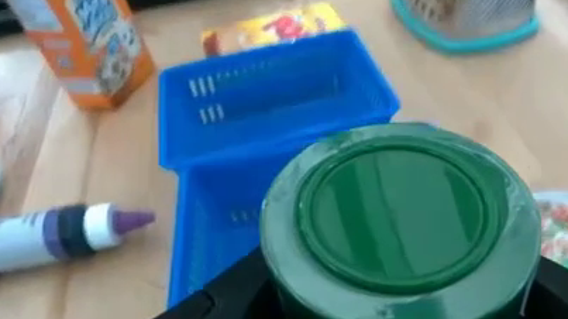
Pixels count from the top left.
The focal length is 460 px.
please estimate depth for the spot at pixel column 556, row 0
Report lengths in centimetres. The depth is 44.6 centimetres.
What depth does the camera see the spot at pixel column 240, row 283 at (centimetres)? The camera is 7.8 centimetres from the spot at pixel column 240, row 283.
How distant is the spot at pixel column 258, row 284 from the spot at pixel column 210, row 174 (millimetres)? My estimate is 207 millimetres.
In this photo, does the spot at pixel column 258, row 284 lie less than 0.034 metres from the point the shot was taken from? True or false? false
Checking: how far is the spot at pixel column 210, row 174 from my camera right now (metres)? Depth: 0.279 metres.
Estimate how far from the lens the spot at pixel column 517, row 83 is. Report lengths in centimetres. Its depth is about 36.6 centimetres.
